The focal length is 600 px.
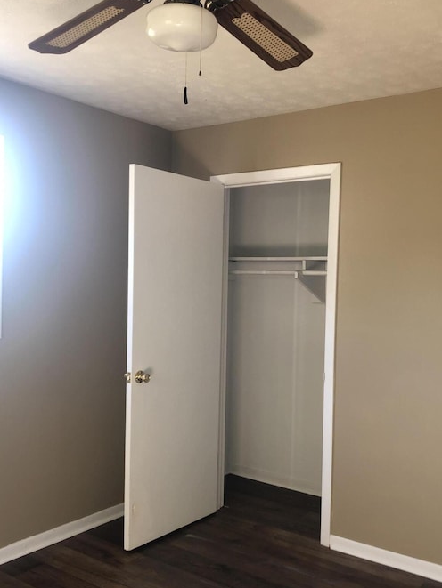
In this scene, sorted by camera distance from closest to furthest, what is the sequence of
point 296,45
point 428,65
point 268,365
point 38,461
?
point 296,45 < point 428,65 < point 38,461 < point 268,365

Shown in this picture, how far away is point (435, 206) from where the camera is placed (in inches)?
120

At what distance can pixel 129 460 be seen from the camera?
10.4ft

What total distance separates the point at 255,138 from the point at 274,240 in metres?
0.95

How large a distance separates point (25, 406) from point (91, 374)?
0.47 metres

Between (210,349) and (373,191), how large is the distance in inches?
52.5

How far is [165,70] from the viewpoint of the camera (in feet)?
9.29

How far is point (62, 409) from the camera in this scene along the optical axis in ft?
11.1

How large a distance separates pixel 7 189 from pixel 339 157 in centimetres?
177

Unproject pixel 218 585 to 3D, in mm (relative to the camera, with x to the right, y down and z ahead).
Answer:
(-11, 1414, 2870)

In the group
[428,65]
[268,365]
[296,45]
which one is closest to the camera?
[296,45]

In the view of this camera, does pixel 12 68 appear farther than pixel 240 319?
No

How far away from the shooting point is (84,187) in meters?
3.48

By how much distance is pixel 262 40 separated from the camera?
1856mm

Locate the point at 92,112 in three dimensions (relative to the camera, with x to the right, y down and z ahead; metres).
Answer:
(-0.74, -1.04, 3.51)

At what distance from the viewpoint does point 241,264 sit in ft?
14.9

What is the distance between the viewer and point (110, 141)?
3.63m

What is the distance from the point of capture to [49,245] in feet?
10.8

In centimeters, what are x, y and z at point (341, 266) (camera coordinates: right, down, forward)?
(67, -15, 334)

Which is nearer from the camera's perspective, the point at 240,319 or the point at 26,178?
the point at 26,178

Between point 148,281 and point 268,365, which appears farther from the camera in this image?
point 268,365

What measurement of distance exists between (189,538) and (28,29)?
8.83 ft

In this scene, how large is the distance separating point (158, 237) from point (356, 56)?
1.35 m
